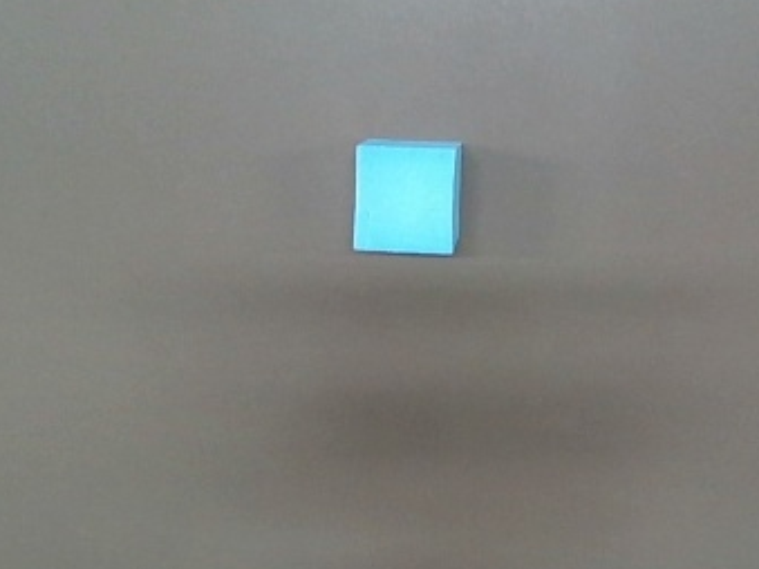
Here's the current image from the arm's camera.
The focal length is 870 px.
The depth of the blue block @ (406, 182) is 19.9in.
